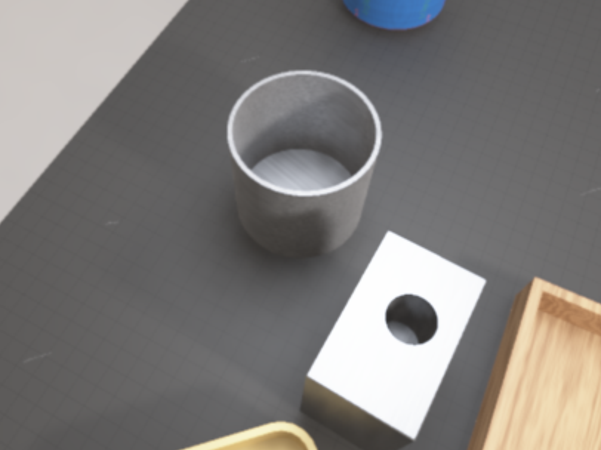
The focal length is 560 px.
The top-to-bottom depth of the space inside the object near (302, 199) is 5.9 cm.
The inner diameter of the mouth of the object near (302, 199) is 6.1 cm.
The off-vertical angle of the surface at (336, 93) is 0°.
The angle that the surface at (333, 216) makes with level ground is 90°.
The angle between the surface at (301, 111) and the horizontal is 90°.
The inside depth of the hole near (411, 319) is 3.2 cm.
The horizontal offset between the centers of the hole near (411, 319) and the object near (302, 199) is 9.2 cm.
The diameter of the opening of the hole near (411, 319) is 1.9 cm.
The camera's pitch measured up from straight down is 27°.
